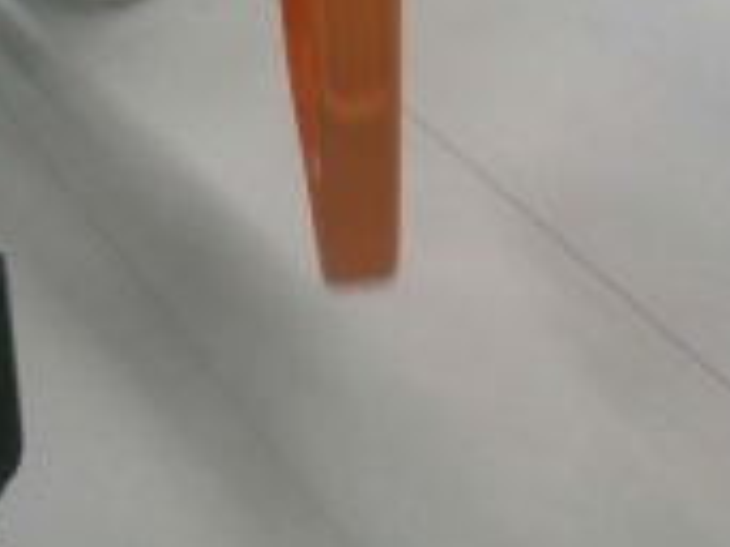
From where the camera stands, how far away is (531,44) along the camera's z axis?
0.28 m

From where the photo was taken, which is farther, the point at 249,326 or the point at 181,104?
the point at 181,104

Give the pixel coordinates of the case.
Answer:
[343, 6]

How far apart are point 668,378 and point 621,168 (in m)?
0.06

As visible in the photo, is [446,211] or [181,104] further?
[181,104]

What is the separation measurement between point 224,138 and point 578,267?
0.11 metres

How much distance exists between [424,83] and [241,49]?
0.06 metres

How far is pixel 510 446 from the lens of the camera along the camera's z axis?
0.22 m

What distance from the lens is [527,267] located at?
9.60 inches

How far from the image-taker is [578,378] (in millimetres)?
227

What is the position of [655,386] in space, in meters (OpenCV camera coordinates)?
(0.068, 0.027, 0.224)

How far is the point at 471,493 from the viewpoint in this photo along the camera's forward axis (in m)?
0.21

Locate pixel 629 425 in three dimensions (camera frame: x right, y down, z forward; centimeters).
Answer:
(6.1, 3.5, 21.9)

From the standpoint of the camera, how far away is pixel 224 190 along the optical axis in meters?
0.27

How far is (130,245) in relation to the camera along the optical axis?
0.855ft

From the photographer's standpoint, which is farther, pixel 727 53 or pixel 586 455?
pixel 727 53

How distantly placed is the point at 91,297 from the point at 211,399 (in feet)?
0.16

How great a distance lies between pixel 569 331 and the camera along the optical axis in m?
0.23
